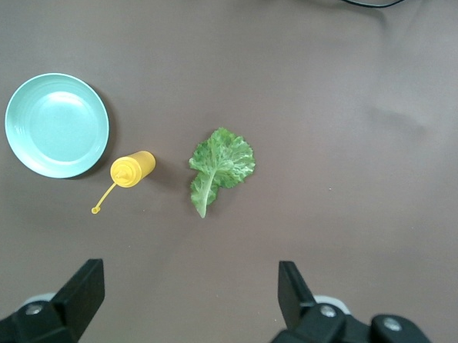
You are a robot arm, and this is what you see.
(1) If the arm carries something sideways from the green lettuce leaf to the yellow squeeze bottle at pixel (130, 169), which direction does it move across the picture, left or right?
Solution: Left
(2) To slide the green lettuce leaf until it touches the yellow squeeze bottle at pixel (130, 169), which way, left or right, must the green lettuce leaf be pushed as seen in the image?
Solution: Left
